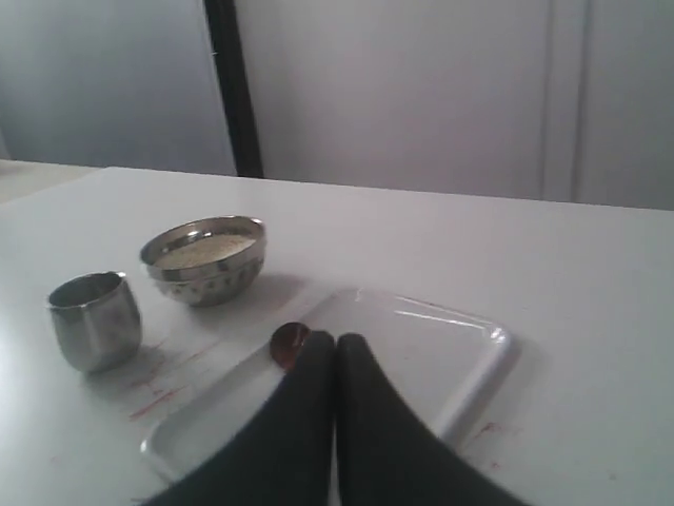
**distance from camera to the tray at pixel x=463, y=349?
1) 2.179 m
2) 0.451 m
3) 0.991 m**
2) 0.451 m

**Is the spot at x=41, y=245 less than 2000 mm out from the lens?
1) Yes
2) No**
1) Yes

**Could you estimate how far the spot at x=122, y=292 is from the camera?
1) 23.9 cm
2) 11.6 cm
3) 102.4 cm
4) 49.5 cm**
4) 49.5 cm

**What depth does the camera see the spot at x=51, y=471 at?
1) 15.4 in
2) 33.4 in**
1) 15.4 in

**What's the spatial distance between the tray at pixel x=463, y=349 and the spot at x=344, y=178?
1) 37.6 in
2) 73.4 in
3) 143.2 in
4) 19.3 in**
1) 37.6 in

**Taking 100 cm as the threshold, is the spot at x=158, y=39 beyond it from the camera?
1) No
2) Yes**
2) Yes

